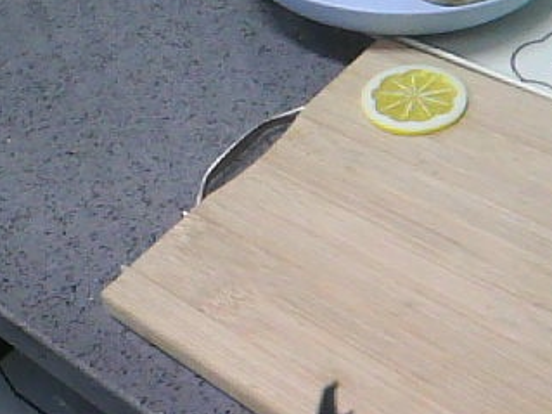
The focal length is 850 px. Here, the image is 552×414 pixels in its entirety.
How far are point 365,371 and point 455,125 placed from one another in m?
0.162

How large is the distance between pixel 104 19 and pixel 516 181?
0.307m

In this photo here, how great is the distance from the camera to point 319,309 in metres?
0.384

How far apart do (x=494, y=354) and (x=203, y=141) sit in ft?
0.711

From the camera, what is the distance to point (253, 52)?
21.60 inches

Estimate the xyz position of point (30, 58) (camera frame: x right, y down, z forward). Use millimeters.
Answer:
(-159, -96, 566)

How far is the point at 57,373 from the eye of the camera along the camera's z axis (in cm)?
41.8

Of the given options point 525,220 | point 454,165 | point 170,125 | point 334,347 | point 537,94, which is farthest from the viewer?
point 170,125

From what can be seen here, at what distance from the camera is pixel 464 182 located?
0.429 m

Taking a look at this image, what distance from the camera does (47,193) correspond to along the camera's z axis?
0.478 meters

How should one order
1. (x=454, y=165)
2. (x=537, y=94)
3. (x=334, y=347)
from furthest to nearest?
(x=537, y=94) → (x=454, y=165) → (x=334, y=347)

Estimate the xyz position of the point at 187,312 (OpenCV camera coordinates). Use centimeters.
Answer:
(-4.1, 4.9, 39.1)

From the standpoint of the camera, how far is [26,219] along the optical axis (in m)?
0.466

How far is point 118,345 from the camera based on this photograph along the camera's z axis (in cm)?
40.1

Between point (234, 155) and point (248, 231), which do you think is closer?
point (248, 231)

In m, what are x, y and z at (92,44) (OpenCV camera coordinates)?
(-0.120, -0.106, 0.570)

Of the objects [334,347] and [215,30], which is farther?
[215,30]

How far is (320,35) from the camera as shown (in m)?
0.553

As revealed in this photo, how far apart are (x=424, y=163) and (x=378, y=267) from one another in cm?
7.4

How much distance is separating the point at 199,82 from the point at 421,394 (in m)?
0.263

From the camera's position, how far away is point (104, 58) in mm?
559
